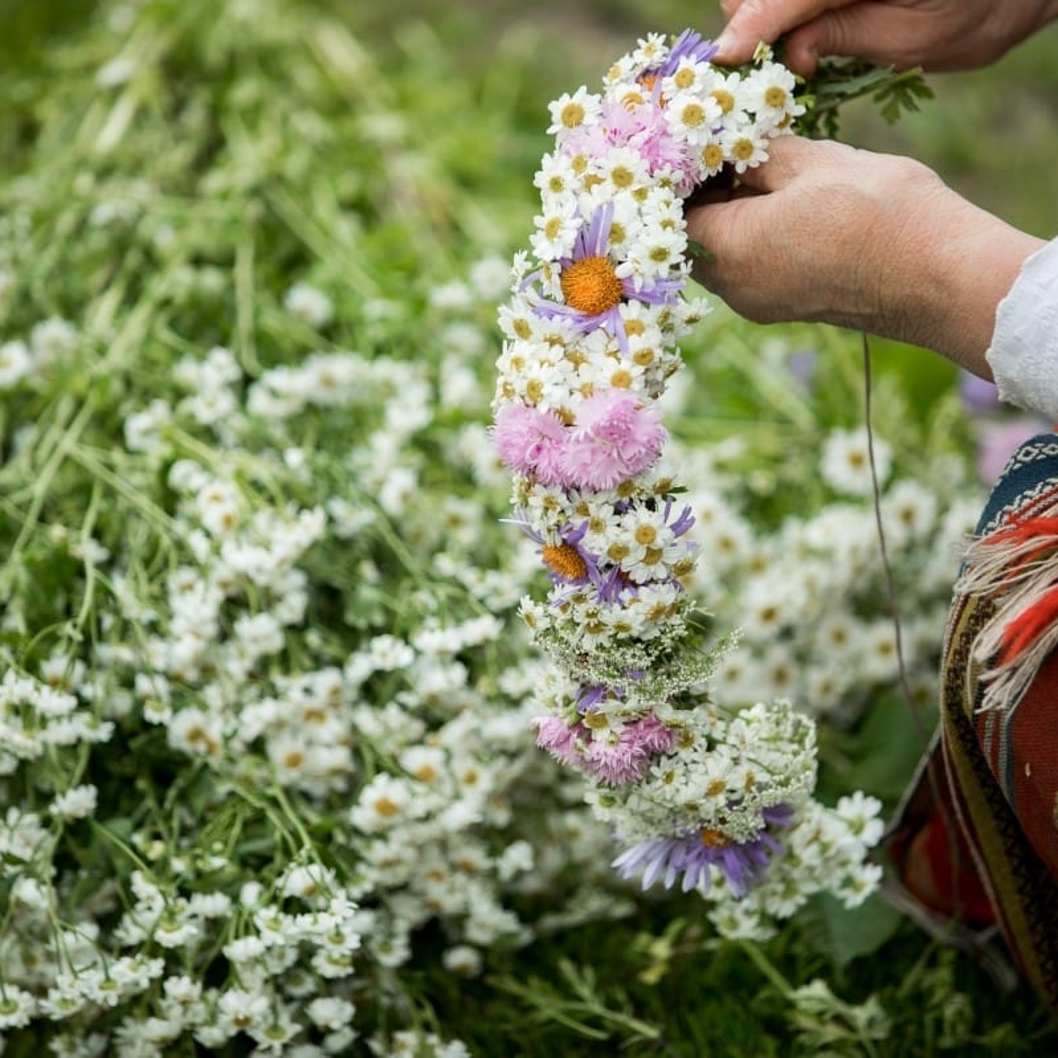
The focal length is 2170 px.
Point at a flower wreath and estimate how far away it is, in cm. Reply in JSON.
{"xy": [638, 509], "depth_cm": 78.6}
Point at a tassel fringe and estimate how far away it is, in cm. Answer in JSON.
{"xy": [1022, 597], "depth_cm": 77.3}
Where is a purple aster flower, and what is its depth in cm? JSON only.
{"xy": [707, 857], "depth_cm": 84.1}
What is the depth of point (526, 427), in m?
0.771
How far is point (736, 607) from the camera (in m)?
1.100
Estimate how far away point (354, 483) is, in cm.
104.6
